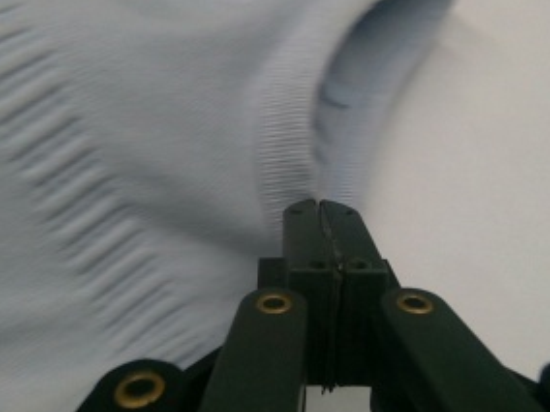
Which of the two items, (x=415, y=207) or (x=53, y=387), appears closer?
(x=53, y=387)

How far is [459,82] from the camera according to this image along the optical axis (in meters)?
0.20

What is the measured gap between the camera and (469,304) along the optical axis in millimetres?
131

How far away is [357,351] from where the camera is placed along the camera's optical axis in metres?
0.08

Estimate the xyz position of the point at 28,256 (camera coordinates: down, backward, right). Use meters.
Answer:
(0.012, -0.097, -0.057)

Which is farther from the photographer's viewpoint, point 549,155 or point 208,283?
point 549,155

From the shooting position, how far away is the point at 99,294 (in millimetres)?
96

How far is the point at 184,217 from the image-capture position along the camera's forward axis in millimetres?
116

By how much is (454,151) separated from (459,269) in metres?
0.05

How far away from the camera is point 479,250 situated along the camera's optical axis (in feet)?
0.47

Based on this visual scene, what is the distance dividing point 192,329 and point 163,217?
33 mm

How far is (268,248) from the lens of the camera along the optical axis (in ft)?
0.40

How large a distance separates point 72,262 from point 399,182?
111mm

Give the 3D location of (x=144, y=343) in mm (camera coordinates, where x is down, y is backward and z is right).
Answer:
(30, -93, -29)

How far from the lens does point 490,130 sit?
180 mm

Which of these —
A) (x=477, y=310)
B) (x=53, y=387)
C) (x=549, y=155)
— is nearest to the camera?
(x=53, y=387)

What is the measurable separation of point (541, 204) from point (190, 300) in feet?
0.46
